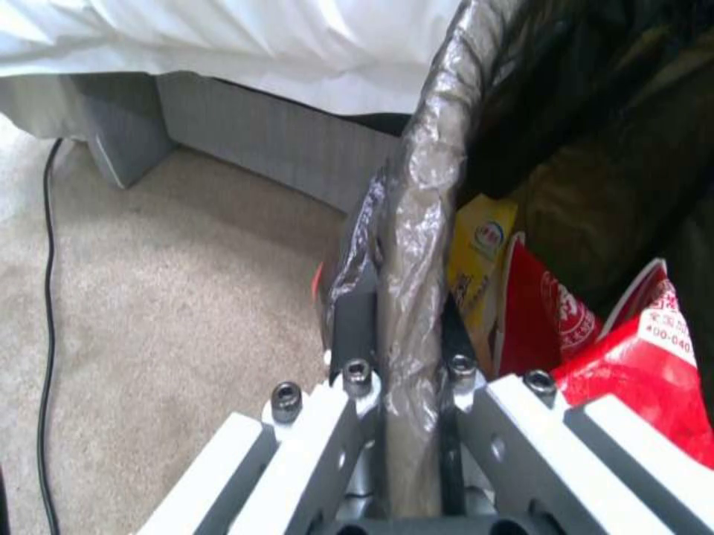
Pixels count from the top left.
* **range to pixel 43,507:** 403 millimetres
* **nearer the camera, pixel 263,268 or pixel 190,403:** pixel 190,403
* **pixel 186,248 z-depth:** 621 millimetres
* **3D dist pixel 89,397 to pixel 43,507:** 100 millimetres
